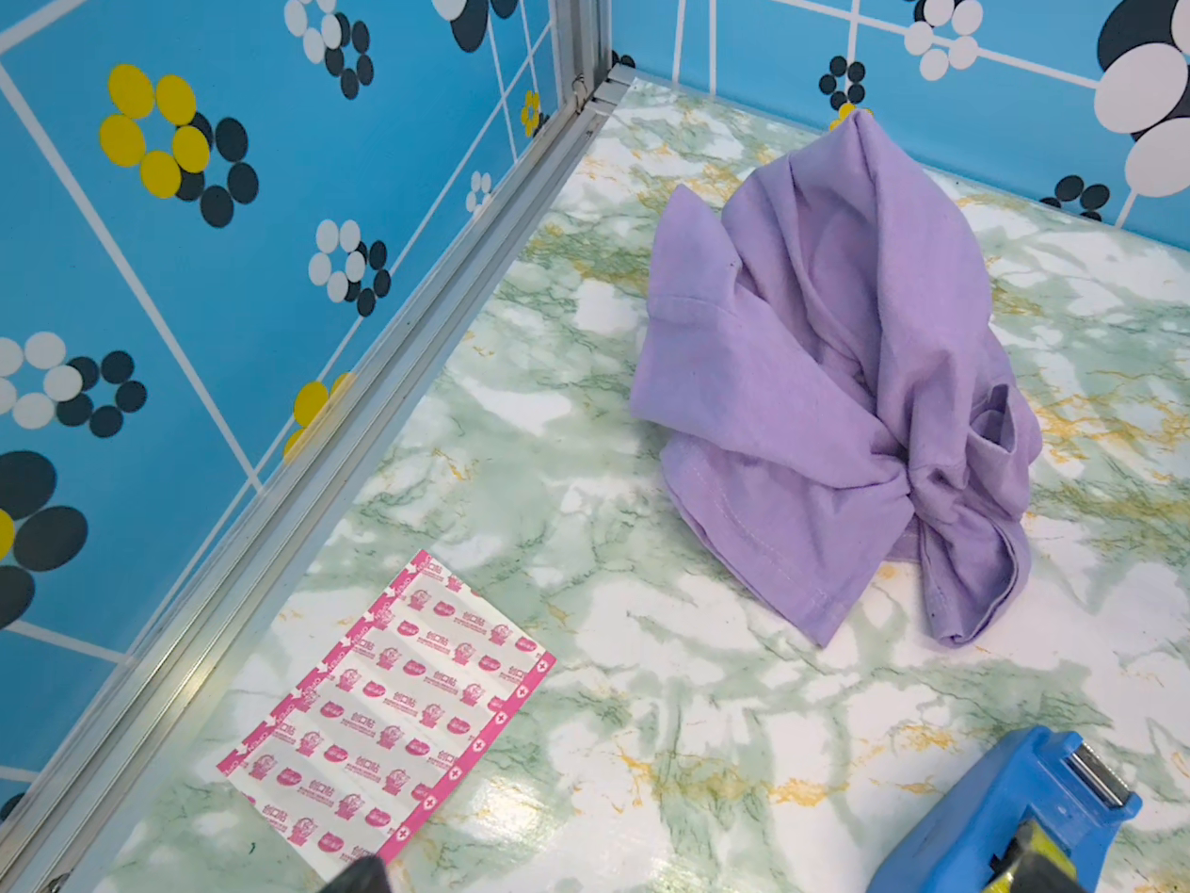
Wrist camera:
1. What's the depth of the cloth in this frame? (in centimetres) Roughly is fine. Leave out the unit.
32
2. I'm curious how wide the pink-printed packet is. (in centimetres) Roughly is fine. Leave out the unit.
9
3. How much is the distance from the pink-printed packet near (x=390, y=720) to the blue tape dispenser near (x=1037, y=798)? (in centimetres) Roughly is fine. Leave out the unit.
28
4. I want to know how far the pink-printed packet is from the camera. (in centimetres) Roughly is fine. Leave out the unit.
29
